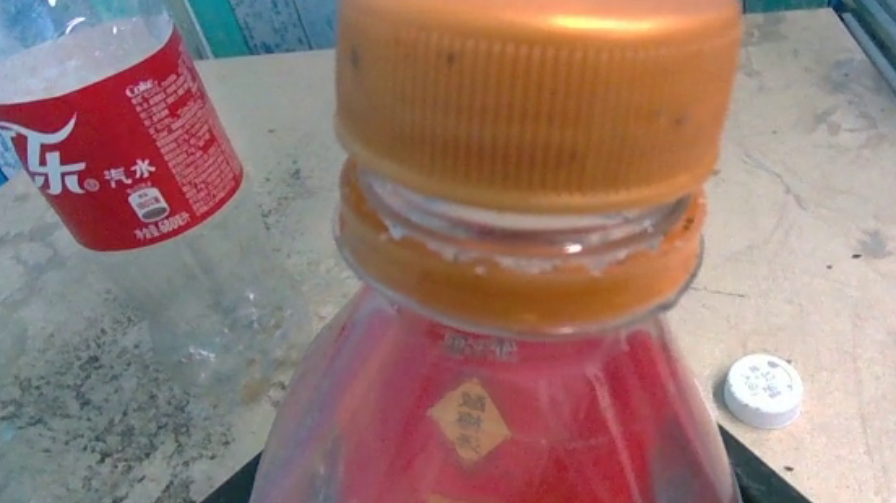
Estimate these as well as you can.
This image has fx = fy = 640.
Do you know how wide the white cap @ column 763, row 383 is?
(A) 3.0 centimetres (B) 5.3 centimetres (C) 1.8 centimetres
A
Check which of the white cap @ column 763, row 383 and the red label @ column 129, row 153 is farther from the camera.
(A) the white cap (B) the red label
A
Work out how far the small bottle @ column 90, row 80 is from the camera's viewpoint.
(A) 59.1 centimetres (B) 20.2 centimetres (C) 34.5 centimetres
B
